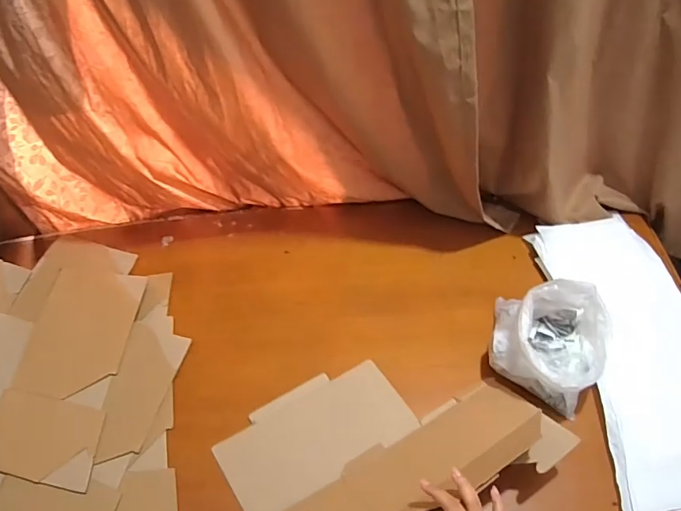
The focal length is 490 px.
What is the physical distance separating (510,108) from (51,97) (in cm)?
73.8

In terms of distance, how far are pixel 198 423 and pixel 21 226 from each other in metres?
0.677

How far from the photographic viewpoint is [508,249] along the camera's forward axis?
0.841m

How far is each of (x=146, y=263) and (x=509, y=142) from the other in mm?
684

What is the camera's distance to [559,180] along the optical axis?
0.792 meters

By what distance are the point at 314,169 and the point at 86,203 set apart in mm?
512

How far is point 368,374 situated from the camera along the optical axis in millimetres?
684

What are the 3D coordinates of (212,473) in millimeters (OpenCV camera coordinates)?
(-176, 289, 591)

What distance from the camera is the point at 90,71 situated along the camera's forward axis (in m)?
0.656

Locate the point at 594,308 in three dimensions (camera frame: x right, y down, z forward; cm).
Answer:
(36.4, 6.6, 62.6)

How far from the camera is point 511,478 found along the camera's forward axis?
54.6cm

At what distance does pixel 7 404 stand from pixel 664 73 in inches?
48.36

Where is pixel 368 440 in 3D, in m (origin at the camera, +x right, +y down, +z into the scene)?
(0.037, 0.247, 0.616)

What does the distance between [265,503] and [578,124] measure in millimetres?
792

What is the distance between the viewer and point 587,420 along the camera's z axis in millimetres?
598

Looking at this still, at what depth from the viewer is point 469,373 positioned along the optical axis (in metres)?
0.676

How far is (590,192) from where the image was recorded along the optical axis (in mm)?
876

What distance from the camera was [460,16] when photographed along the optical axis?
561 millimetres
